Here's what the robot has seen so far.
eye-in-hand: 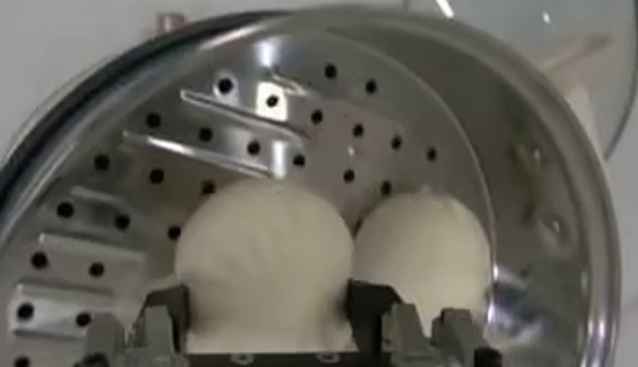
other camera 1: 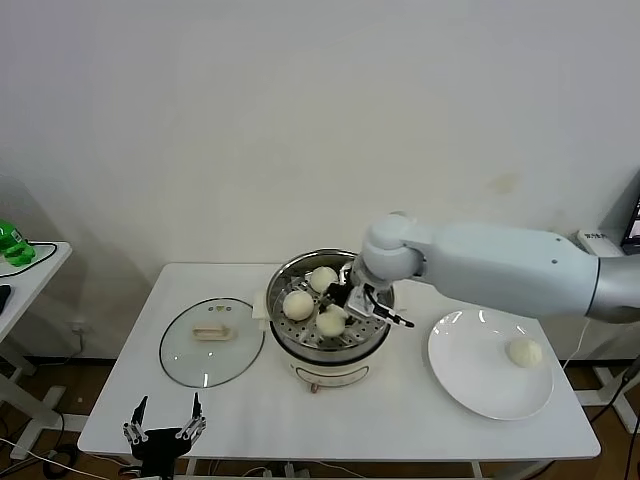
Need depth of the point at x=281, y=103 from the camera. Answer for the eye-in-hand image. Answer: 27.8 cm
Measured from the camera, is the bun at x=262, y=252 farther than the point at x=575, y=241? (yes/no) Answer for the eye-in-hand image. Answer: no
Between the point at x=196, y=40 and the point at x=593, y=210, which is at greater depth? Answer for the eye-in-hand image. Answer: the point at x=593, y=210
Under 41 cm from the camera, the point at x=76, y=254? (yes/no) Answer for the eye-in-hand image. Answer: yes
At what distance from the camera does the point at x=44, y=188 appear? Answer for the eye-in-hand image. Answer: 17.0 cm
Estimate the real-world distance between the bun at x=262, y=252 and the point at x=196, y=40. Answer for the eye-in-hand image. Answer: 8.4 cm
